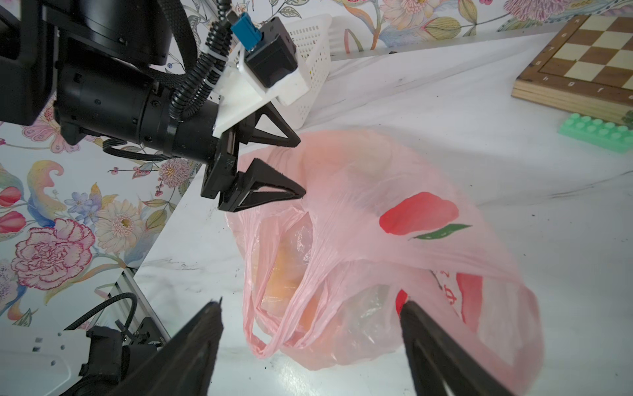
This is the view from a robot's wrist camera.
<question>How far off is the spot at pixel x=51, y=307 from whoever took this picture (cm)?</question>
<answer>54.2 cm.</answer>
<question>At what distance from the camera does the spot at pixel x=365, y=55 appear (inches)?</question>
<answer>22.0 in.</answer>
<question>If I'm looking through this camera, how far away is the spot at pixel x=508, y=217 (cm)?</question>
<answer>27.4 cm.</answer>
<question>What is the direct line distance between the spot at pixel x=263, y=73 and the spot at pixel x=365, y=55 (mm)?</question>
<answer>505 mm.</answer>
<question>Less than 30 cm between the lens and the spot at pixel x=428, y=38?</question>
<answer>No.</answer>
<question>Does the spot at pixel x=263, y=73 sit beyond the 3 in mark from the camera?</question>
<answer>Yes.</answer>
